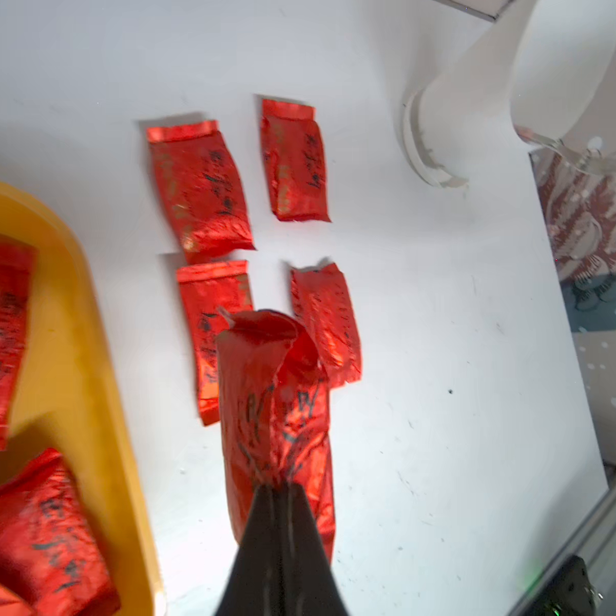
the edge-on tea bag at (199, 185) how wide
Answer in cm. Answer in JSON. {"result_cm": 5.9}
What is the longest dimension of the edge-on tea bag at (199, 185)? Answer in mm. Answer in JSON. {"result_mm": 94}
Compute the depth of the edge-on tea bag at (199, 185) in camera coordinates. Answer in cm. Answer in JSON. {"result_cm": 24.9}
